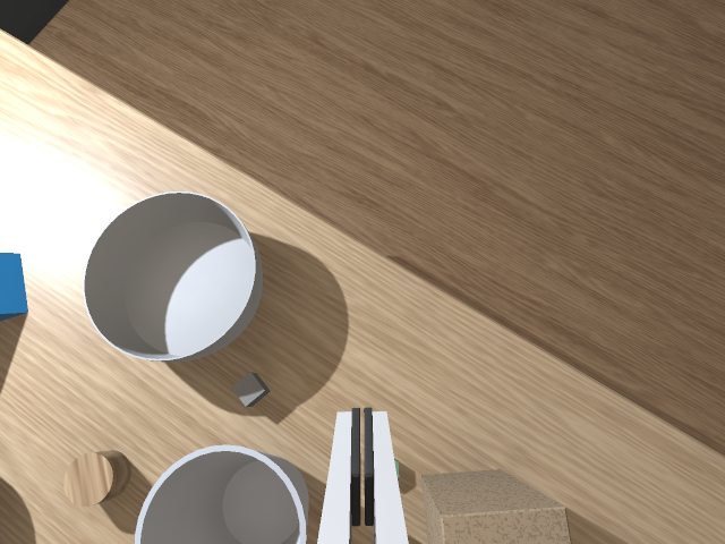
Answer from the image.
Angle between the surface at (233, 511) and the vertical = 90°
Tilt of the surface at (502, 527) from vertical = 90°
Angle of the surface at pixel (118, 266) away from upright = 13°
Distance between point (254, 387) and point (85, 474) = 5 inches
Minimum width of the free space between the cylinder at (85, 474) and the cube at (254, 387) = 3 inches
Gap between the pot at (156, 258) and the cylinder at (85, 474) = 3 inches
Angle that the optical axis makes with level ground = 74°
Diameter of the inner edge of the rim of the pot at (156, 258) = 4 inches
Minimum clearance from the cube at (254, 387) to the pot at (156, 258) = 1 inch
